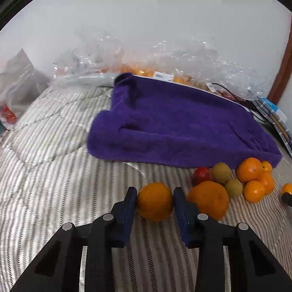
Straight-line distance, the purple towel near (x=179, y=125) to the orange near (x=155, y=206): 0.15 m.
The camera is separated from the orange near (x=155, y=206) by 0.10 m.
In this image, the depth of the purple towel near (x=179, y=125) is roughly 0.22 m.
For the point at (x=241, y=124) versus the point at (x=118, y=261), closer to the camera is the point at (x=118, y=261).
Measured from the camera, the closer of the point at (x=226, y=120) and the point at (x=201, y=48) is the point at (x=226, y=120).
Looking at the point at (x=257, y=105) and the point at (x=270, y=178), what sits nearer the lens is the point at (x=270, y=178).
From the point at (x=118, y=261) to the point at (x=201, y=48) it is 0.57 m.
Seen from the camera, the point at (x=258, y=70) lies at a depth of 0.41 m.
